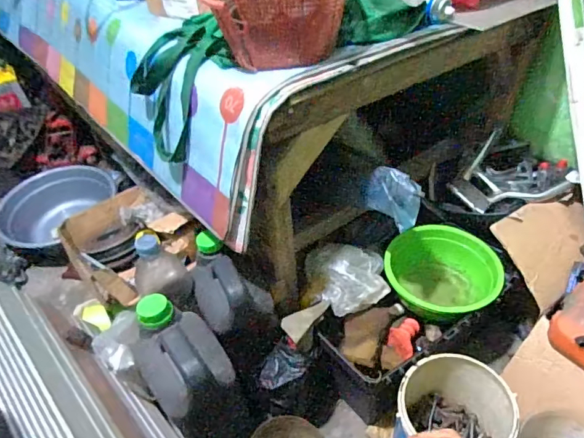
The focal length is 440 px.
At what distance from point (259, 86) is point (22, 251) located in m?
0.94

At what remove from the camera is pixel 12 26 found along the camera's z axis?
125.7 cm

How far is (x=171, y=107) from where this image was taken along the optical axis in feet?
2.32

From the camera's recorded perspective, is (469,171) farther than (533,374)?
Yes

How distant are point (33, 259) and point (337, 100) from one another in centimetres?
100.4

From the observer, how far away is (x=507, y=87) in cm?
90.6

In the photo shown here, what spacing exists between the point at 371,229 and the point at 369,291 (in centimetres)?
14.9

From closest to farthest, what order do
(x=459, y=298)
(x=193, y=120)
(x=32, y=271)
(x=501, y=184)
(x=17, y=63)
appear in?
(x=193, y=120) → (x=459, y=298) → (x=501, y=184) → (x=32, y=271) → (x=17, y=63)

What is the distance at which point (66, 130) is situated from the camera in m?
1.49

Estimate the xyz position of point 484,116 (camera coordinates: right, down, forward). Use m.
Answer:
(0.421, -0.224, 0.936)

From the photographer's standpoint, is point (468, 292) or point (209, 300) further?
point (468, 292)

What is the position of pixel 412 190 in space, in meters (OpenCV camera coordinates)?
(0.200, -0.047, 0.714)

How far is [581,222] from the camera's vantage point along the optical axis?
32.83 inches

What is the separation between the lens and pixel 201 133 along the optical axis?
661mm

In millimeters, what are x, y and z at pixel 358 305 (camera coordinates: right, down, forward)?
(117, 150, 746)

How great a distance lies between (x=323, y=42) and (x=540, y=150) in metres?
0.67

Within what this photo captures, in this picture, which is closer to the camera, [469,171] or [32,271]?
[469,171]

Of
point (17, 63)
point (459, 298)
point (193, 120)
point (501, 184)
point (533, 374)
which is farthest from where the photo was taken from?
point (17, 63)

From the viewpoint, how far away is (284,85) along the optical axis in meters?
0.58

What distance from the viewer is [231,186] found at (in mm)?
632

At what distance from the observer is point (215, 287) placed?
71.5 centimetres

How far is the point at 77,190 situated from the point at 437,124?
101.6 cm

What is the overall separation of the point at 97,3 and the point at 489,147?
0.84 m
